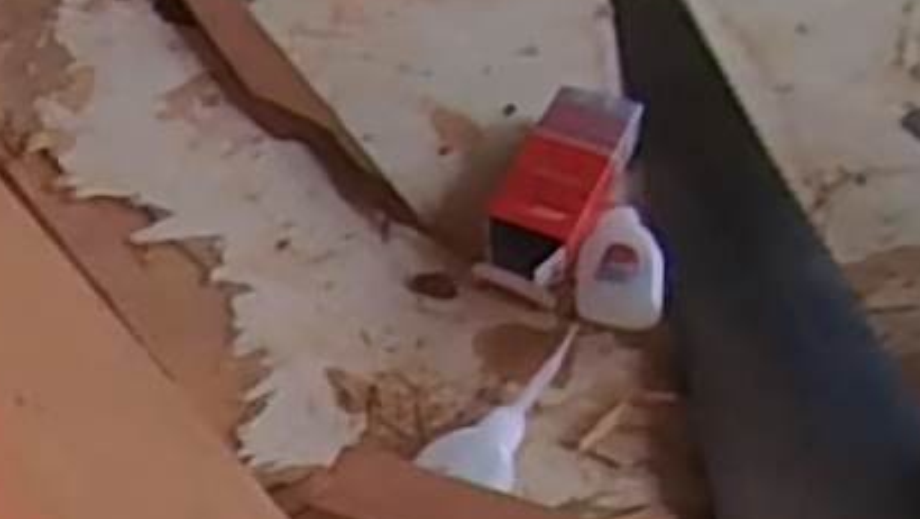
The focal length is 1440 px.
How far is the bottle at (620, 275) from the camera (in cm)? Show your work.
Edge pixels: (620, 204), (620, 330)
True size ≈ 5.3 cm
Apparent size = 330 − 204 = 126 px
Distance from the camera = focal length × true size ÷ apparent size = 1440 × 5.3 ÷ 126 = 60.6 cm
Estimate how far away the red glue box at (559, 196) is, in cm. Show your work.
Edge pixels: (610, 95), (501, 288)
True size ≈ 9.6 cm
Apparent size = √((610 − 501)² + (288 − 95)²) = 222 px
Distance from the camera = focal length × true size ÷ apparent size = 1440 × 9.6 ÷ 222 = 62.3 cm
